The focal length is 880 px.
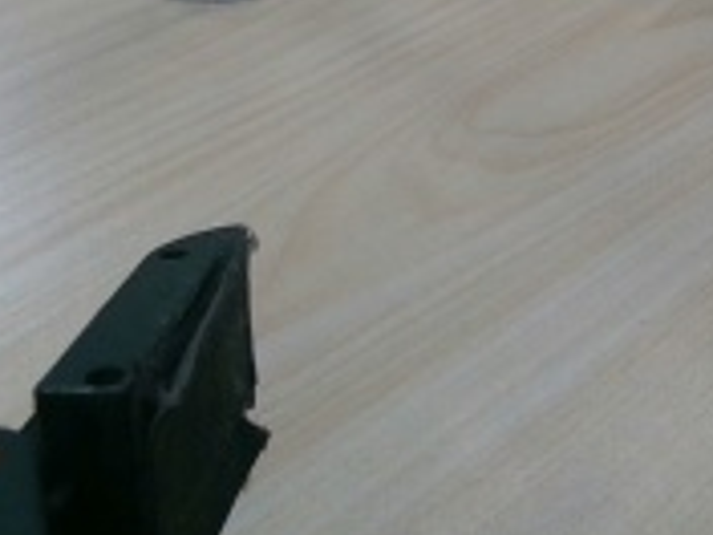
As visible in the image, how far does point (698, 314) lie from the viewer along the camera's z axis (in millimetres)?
174

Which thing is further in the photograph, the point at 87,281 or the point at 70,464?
the point at 87,281

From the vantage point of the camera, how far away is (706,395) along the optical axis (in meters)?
0.16

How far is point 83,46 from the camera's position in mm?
259

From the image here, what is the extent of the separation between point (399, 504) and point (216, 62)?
5.71 inches

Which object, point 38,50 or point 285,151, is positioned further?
point 38,50

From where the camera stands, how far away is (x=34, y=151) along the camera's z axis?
0.23 m

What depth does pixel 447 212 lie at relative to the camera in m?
0.20

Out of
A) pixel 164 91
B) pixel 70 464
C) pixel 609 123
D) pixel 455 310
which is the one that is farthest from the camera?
pixel 164 91

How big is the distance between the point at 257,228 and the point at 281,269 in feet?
0.05

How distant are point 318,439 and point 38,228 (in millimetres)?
89

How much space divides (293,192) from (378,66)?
53 millimetres

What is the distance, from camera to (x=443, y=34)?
25.0 cm

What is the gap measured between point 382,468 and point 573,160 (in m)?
0.09

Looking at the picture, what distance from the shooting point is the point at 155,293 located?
8.7cm

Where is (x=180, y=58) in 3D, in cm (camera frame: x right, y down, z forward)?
(-4.9, -5.9, 25.1)

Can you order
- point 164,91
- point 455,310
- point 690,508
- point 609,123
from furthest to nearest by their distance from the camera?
point 164,91 → point 609,123 → point 455,310 → point 690,508

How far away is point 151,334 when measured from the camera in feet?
0.26

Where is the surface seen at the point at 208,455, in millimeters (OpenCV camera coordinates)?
(-14, 18, 87)

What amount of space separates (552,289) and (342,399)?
0.05 metres

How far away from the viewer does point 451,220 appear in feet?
0.65

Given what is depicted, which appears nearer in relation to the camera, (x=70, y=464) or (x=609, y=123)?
(x=70, y=464)

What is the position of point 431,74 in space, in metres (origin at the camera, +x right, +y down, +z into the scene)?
(0.021, -0.053, 0.237)
